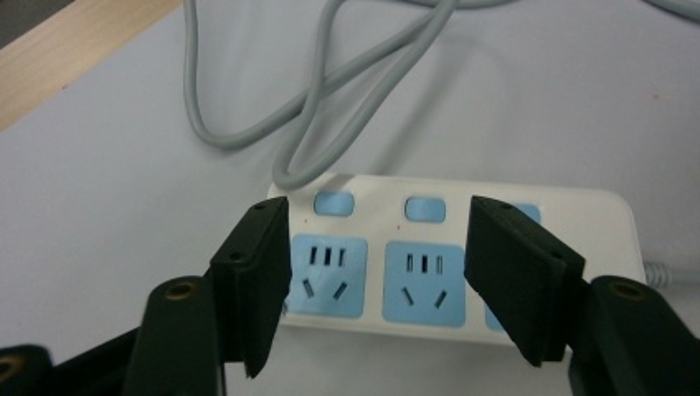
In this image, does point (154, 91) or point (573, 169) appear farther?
point (154, 91)

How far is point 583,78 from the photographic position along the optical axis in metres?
0.22

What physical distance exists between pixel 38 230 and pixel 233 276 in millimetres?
205

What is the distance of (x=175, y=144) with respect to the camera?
0.22 metres

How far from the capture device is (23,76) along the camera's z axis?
0.848ft

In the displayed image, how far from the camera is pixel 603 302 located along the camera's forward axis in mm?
63

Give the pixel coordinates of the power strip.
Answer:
(461, 248)

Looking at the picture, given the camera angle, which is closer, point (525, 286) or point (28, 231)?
point (525, 286)

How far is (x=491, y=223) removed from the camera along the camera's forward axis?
0.09 meters

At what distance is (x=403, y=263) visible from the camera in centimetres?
15.8

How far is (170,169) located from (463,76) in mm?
188

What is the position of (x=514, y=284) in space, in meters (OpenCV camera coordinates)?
(0.037, 0.019, 0.080)

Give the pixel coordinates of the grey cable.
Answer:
[331,106]

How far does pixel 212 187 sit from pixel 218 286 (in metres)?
0.15

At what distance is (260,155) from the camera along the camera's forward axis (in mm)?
211

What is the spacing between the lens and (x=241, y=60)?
23.7 centimetres

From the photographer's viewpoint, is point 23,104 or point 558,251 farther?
point 23,104

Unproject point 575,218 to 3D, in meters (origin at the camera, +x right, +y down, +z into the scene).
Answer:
(0.102, 0.009, 0.161)

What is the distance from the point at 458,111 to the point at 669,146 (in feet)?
0.39
